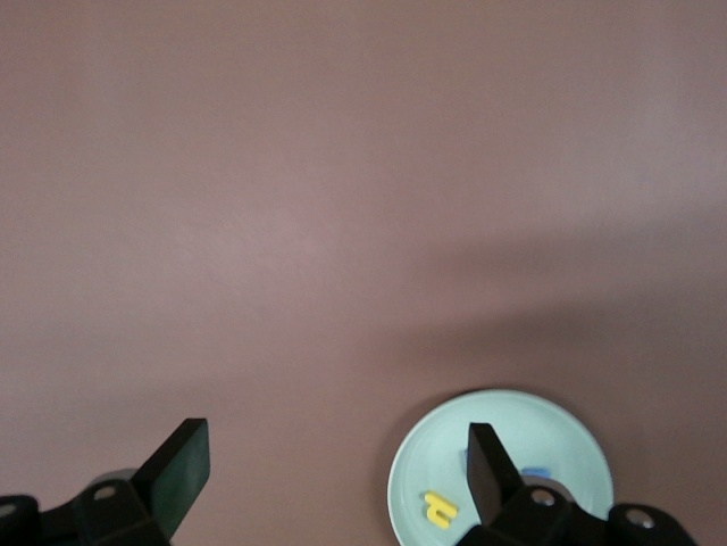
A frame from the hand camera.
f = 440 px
What's the depth to the green plate at column 534, row 427?
A. 128.3 cm
B. 23.0 cm
C. 40.8 cm
D. 72.3 cm
C.

Less than 80 cm from the camera: is that where the surface at column 366, row 471 is?
A. No
B. Yes
B.

Depth estimate for the surface at column 218, row 296, please.
A. 42.6 cm
B. 20.3 cm
C. 89.2 cm
A.

Could you check if the surface at column 442, row 71 is closer to the camera than 60 cm?
A. No
B. Yes
B.

